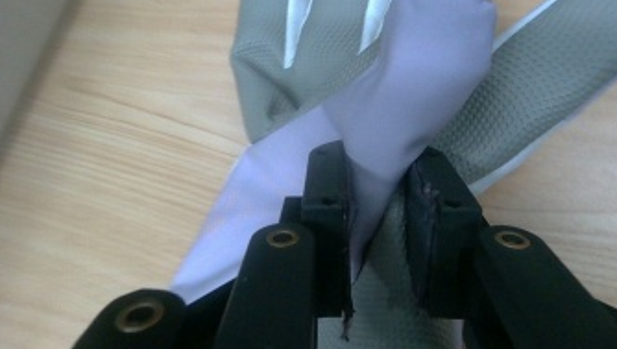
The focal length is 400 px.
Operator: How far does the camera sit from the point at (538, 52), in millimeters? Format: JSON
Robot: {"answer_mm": 103}
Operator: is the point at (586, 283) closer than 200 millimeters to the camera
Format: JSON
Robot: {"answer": true}
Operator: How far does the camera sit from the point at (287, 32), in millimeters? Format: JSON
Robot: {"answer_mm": 143}
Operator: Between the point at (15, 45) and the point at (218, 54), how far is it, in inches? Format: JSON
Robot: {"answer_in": 4}
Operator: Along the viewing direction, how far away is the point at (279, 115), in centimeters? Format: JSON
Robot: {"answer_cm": 14}
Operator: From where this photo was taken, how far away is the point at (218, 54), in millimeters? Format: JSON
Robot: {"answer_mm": 189}
